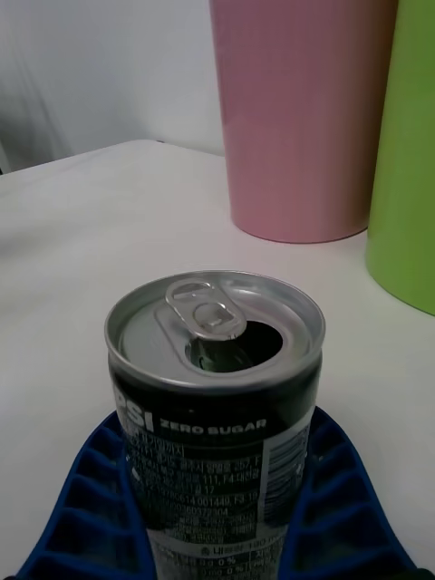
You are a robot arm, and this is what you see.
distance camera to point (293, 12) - 22.6 centimetres
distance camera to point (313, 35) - 22.9 centimetres
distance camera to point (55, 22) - 84.5 centimetres
